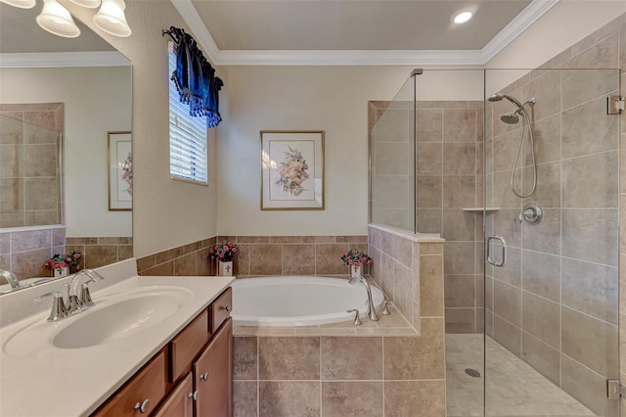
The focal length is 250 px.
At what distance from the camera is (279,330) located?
4.74ft

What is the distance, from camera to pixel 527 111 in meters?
1.87

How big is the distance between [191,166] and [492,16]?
8.76ft

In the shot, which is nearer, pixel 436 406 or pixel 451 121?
pixel 436 406

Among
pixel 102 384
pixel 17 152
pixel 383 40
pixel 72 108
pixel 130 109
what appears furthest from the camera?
pixel 383 40

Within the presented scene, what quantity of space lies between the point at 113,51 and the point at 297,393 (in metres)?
1.96

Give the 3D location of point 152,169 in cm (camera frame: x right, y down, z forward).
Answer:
(-95, -23, 150)

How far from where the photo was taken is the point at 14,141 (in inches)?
31.6

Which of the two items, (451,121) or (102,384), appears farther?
(451,121)

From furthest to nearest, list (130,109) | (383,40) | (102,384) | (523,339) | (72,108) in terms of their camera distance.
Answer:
1. (383,40)
2. (523,339)
3. (130,109)
4. (72,108)
5. (102,384)

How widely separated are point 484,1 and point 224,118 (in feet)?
7.61

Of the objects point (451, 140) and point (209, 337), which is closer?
point (209, 337)

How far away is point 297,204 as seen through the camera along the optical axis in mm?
2559

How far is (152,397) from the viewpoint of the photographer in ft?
2.23

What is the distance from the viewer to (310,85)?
8.30ft

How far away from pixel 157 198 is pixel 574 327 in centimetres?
270

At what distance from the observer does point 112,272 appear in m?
1.19

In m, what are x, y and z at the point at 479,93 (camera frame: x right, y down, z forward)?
(1.54, -1.06, 2.35)

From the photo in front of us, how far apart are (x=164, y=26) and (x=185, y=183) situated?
1.01 metres

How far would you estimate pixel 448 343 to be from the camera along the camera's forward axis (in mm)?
2160

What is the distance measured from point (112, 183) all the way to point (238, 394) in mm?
1271

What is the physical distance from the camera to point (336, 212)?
257 centimetres

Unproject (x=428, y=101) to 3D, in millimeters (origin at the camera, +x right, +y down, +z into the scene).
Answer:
(1120, -1035, 2451)
